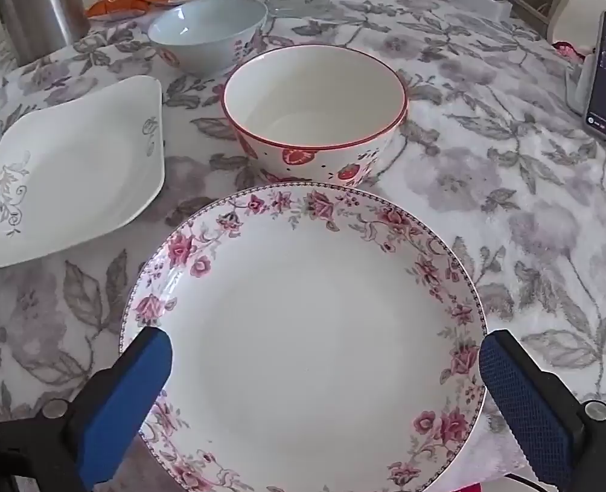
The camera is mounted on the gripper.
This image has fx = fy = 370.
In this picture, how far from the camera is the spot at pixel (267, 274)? Approximately 8 in.
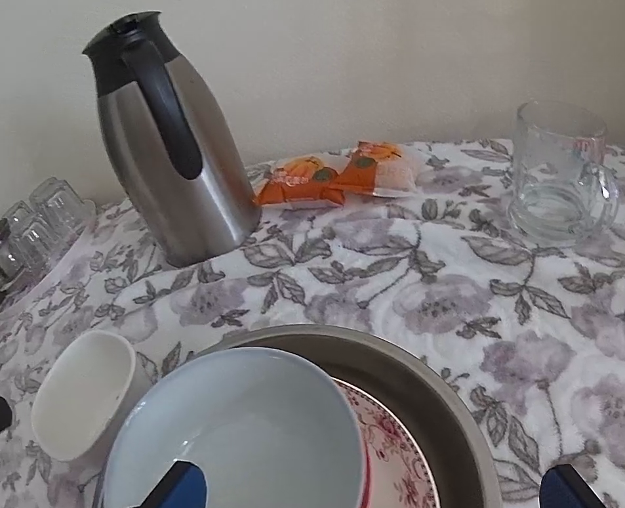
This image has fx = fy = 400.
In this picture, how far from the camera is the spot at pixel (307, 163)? Approximately 18 in.
